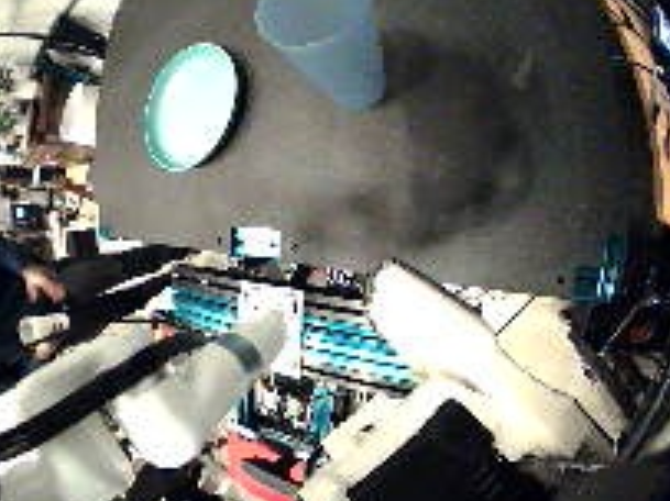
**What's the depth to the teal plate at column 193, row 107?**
15.5 inches

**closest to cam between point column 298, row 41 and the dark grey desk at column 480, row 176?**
point column 298, row 41

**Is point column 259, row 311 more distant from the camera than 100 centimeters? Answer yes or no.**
no

